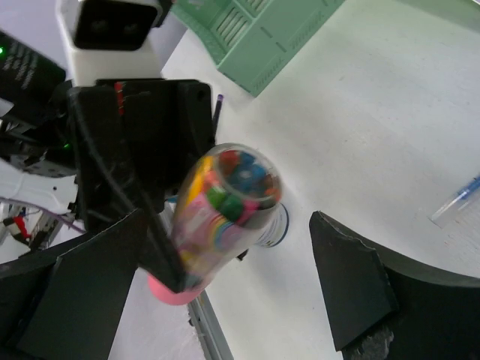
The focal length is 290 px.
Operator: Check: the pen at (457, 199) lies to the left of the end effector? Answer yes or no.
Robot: No
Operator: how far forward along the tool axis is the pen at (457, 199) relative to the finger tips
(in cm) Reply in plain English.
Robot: Along the tool axis, the pen at (457, 199) sits beyond the tool tip by 7.5 cm.
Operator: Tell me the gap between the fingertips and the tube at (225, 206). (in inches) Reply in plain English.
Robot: The tube at (225, 206) sits 0.8 in from the gripper's fingertips.
